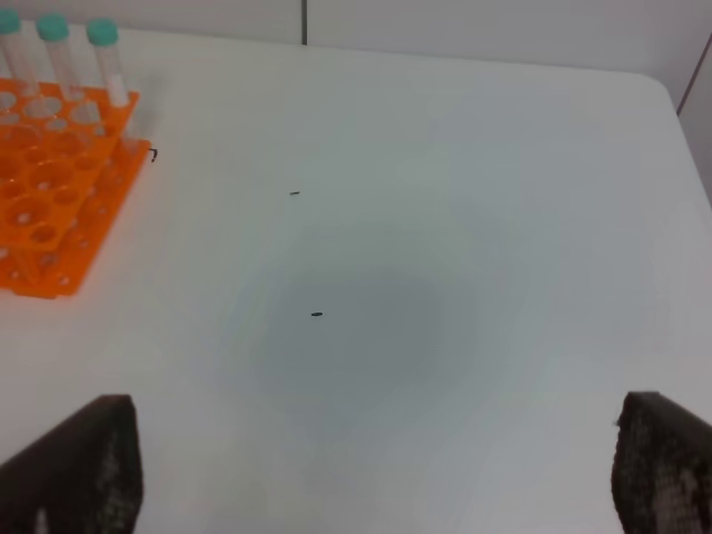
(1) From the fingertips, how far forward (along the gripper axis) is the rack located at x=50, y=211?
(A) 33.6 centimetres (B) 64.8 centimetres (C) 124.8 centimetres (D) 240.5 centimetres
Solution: (A) 33.6 centimetres
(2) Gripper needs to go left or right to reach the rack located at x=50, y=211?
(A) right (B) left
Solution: (B) left
